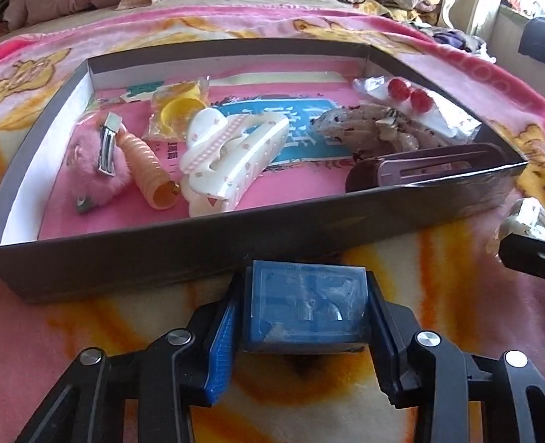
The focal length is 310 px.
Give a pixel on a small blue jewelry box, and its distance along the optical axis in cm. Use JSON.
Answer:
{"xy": [306, 311], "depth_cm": 9.6}

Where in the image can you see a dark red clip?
[427,171]

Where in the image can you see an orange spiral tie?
(149, 171)

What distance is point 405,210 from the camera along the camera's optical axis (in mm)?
131

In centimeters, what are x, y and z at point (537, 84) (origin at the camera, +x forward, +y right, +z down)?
(100.2, 134.4, -69.8)

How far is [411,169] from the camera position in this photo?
0.482 feet

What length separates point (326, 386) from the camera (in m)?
0.105

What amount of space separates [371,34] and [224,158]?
0.518m

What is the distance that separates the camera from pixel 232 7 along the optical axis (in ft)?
1.795

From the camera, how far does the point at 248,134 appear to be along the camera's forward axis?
0.151m

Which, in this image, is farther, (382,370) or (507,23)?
(507,23)

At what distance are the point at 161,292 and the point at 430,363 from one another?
0.341 feet

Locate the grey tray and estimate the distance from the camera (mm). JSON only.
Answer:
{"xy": [114, 256], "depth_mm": 99}

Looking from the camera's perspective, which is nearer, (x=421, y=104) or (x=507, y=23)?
(x=421, y=104)

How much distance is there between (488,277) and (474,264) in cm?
1.2

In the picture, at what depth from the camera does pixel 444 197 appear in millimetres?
133

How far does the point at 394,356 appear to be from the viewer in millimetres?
73

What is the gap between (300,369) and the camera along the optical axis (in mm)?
109

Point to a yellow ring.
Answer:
(176, 109)

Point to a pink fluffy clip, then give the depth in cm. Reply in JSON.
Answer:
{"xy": [92, 171], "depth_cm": 12.9}

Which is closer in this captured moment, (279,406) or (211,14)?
(279,406)

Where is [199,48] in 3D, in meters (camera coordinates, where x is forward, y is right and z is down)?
(0.252, -0.073, -0.162)

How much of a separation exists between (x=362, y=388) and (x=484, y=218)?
0.138 metres
